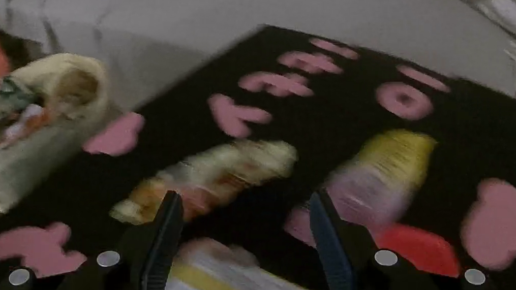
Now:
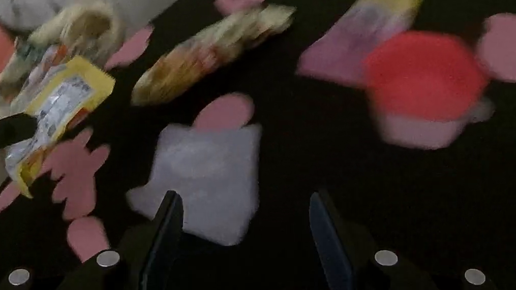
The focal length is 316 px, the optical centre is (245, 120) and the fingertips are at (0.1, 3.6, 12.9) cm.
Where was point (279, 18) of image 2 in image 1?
[277, 161]
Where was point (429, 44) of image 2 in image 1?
[420, 243]
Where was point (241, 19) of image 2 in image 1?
[238, 155]
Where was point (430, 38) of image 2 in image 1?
[423, 237]
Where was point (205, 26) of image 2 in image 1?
[198, 150]
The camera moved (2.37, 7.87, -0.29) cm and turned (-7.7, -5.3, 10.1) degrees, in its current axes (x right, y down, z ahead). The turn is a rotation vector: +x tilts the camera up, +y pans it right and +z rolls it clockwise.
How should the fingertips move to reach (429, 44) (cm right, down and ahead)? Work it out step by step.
Match in image 1: (420, 243)
Lens distortion: too large to triangulate
Estimated depth ~ 16.4 cm
Right of the camera ~ 11.1 cm
Down from the camera ~ -4.6 cm
Offset = (right, down, depth) - fingertips = (11.1, -4.6, 16.4) - (0.1, 3.6, 12.9) = (11.0, -8.2, 3.5) cm
Between the fingers? no
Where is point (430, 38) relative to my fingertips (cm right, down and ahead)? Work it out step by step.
Match in image 1: (423, 237)
Lens distortion: too large to triangulate
Estimated depth ~ 16.5 cm
Right of the camera ~ 11.4 cm
Down from the camera ~ -5.0 cm
Offset = (right, down, depth) - fingertips = (11.4, -5.0, 16.5) - (0.1, 3.6, 12.9) = (11.3, -8.6, 3.6) cm
Between the fingers? no
